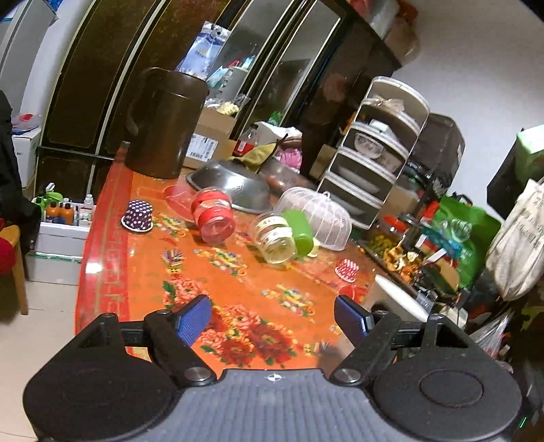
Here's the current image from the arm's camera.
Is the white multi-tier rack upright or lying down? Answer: Upright
Out of the spot at 214,218 and the orange floral table at 143,269, which is closer in? Answer: orange floral table
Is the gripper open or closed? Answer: The gripper is open, with its two fingers apart.
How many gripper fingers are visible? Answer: Two fingers
